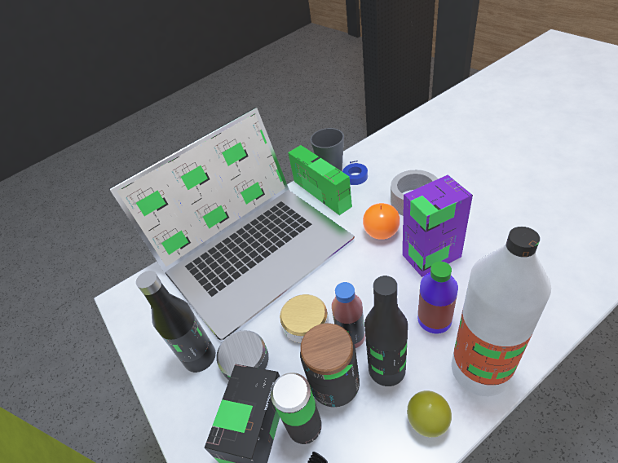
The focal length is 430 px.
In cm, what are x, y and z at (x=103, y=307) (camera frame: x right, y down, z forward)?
(-42.2, 15.6, 86.9)

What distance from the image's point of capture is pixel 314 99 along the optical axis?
9.308 feet

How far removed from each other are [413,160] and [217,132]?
478 mm

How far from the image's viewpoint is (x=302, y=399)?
548 mm

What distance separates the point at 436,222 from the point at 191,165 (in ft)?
1.604

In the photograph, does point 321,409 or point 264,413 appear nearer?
point 264,413

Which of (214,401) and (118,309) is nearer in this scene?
(214,401)

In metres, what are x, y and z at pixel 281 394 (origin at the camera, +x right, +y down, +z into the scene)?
(-0.036, 0.212, 0.556)

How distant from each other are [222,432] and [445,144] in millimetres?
830

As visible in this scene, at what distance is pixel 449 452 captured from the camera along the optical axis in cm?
60.4

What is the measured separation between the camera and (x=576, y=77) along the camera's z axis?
119.3 cm

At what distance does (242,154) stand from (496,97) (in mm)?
739

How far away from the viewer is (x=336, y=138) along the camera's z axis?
1.033m

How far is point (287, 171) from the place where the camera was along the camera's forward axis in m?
2.355

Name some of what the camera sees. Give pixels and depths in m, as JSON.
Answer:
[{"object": "can", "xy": [297, 407], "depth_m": 0.543}, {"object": "ball", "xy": [429, 413], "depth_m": 0.587}, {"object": "laptop", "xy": [228, 224], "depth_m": 0.952}, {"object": "bottle", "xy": [177, 324], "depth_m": 0.642}]

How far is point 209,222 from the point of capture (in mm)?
923

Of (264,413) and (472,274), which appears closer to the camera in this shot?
(472,274)

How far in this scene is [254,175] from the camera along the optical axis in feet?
3.129
